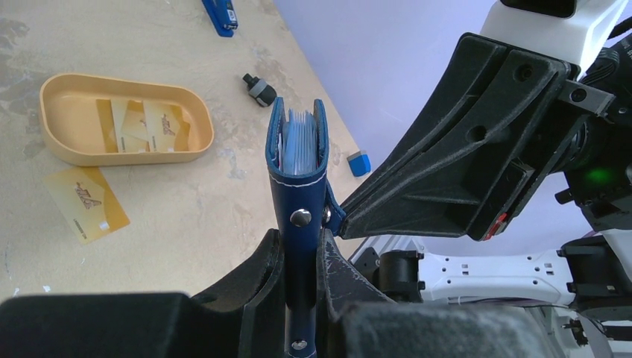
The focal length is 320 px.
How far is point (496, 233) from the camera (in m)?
0.185
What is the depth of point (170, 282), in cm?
39.2
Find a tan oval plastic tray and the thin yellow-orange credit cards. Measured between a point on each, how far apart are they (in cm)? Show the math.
Tan oval plastic tray: pixel (201, 137), depth: about 47.1 cm
Thin yellow-orange credit cards: pixel (82, 202), depth: about 35.8 cm
Difference in the image plane: about 12.9 cm
Depth difference = 47.1 - 35.8 = 11.3 cm
Distance = sqrt(difference in the image plane^2 + depth difference^2) = sqrt(12.9^2 + 11.3^2) = 17.1 cm
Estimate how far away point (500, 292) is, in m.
0.449
